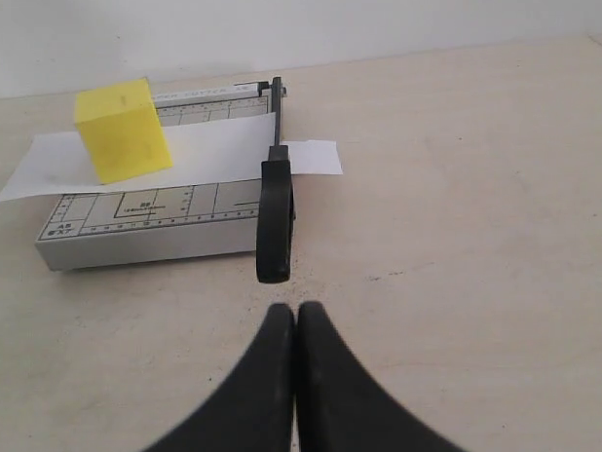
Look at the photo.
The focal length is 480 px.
* **distance from camera to the spot at column 401, row 84 (millimetres):** 577
* **the spot at column 213, row 311 vs the spot at column 284, row 36 nearer:** spot at column 213, row 311
* **the spot at column 563, row 276 depth from viewpoint (millimetres):** 335
* **Euclidean the spot at column 284, row 36–the spot at column 563, row 276 (millimetres):** 443
* **distance from camera to the spot at column 214, row 417 (millimetres):** 71
* **viewer distance to the spot at column 504, row 423 (millimetres):** 266
* **lens-to-spot at column 565, row 337 distance (millimetres):** 300
